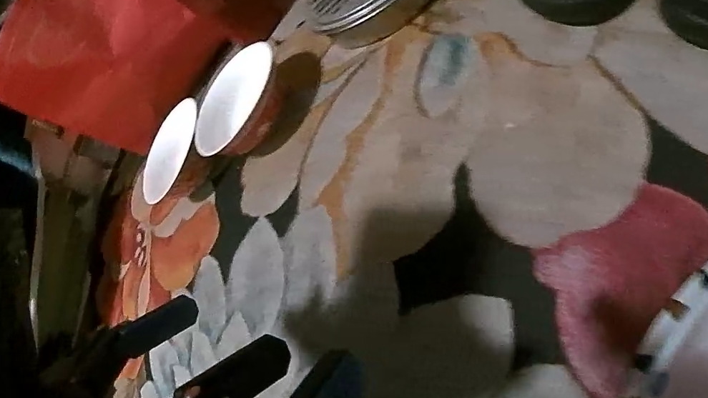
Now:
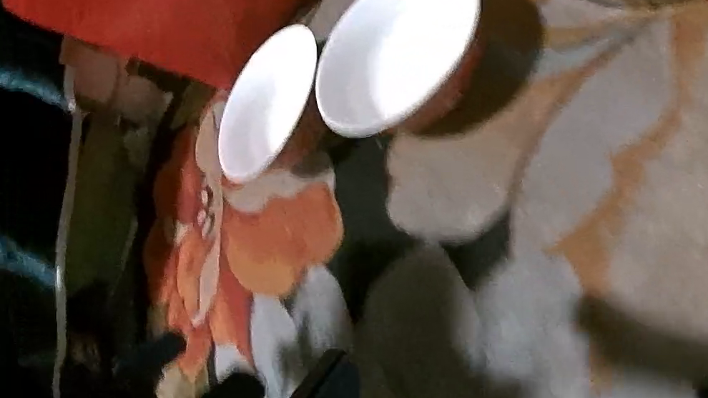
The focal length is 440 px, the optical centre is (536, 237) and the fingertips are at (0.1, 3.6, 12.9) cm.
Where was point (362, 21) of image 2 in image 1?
[219, 93]
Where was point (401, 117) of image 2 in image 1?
[232, 139]
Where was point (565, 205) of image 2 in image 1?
[323, 174]
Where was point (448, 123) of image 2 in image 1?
[271, 143]
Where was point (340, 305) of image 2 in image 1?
[218, 277]
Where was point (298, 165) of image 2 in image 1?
[194, 194]
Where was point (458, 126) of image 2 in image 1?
[278, 144]
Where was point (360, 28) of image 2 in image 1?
[218, 97]
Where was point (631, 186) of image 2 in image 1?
[355, 152]
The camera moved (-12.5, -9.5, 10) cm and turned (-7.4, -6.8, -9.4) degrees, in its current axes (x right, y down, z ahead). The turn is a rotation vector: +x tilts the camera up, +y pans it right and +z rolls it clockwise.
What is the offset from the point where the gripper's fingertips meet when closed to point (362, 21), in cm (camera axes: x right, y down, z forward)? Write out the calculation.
Match in image 1: (219, 93)
Lens distortion: too large to triangulate
Estimated depth ≈ 23.6 cm
Right of the camera ≈ -10.8 cm
Down from the camera ≈ -13.5 cm
From the fingertips = (right, down, depth) − fingertips = (-10.8, -13.5, 23.6) − (0.1, 3.6, 12.9) = (-10.9, -17.1, 10.7) cm
Would the fingertips close on that exact spot? no
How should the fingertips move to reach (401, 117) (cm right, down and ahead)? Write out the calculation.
Match in image 1: (232, 139)
Lens distortion: too large to triangulate
Estimated depth ≈ 19.5 cm
Right of the camera ≈ -6.3 cm
Down from the camera ≈ -5.7 cm
From the fingertips = (right, down, depth) − fingertips = (-6.3, -5.7, 19.5) − (0.1, 3.6, 12.9) = (-6.4, -9.3, 6.6) cm
Would the fingertips close on that exact spot? no
